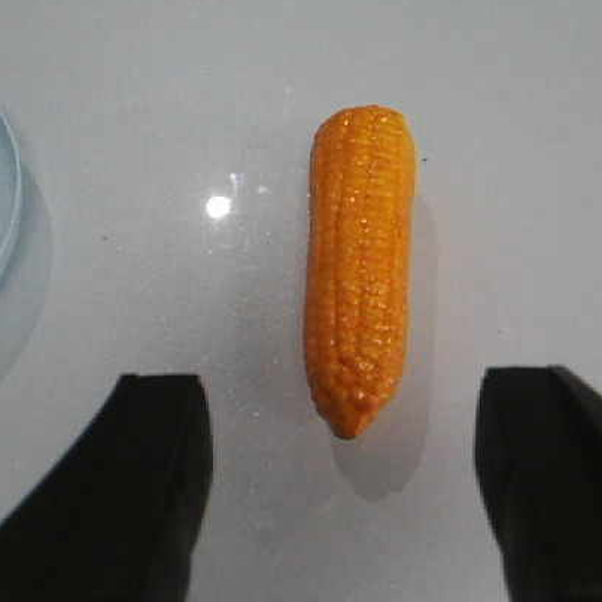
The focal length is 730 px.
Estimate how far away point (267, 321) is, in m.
0.304
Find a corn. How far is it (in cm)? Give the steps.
Position in the image: (362, 155)
Edge pixels: (352, 437), (365, 107)
Apparent size = √((365 − 352)² + (437 − 107)²) = 330 px
Real size ≈ 13.2 cm
Distance = focal length × real size / apparent size = 730 × 13.2 / 330 = 29.2 cm
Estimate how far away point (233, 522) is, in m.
0.268
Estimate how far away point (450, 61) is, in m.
0.366
